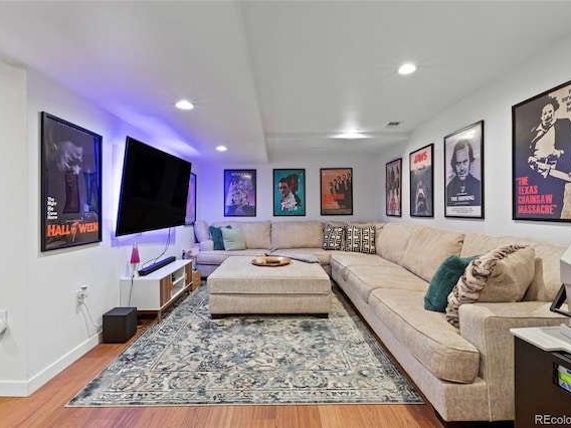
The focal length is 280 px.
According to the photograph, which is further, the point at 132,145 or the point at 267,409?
the point at 132,145

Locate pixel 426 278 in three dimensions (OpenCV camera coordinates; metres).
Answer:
(1.38, 0.64, 2.82)

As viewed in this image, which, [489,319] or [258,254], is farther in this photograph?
[258,254]

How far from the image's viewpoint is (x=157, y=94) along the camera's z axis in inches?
88.5

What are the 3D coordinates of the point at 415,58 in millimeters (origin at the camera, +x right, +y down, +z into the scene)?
(954, -1143, 2112)

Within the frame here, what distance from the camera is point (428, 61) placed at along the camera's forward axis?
2.16m

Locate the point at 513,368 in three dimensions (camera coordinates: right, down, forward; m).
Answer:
(1.13, 0.77, 1.44)

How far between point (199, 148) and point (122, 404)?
10.9 feet

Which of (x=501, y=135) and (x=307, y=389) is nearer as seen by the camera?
(x=307, y=389)

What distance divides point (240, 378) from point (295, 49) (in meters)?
2.30

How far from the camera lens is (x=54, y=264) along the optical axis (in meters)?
2.01

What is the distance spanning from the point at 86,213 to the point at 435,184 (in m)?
3.61

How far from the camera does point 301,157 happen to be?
5.60 meters

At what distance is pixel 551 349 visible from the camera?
114cm

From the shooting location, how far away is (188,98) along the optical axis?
2.33 metres

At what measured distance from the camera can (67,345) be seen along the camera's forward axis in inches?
84.3

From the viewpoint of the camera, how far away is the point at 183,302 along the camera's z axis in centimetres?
356

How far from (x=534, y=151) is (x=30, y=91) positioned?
11.4 feet

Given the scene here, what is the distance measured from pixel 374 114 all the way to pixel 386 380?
107 inches

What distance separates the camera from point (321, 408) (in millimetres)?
1685

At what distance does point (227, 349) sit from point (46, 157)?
197 cm

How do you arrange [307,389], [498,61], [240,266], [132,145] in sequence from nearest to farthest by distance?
1. [307,389]
2. [498,61]
3. [132,145]
4. [240,266]

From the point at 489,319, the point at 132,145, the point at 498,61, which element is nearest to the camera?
the point at 489,319
